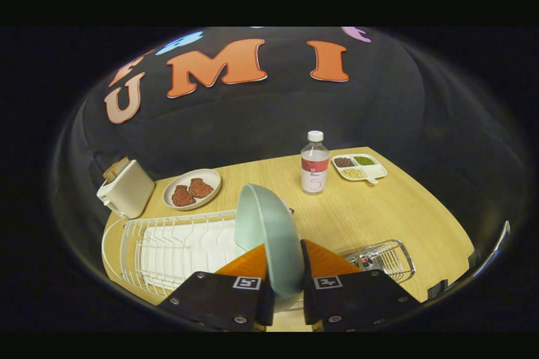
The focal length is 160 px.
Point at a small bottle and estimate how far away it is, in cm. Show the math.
Location: (315, 153)
Edge pixels: (301, 162), (328, 162)
Apparent span = 328 - 301 = 27 px
Real span ≈ 5.7 cm
Distance = focal length * real span / apparent span = 160 * 5.7 / 27 = 33.8 cm
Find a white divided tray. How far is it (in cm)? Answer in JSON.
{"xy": [375, 171], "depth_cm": 43.3}
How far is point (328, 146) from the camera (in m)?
0.634
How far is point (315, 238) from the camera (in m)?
0.306
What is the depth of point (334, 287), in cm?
6.2
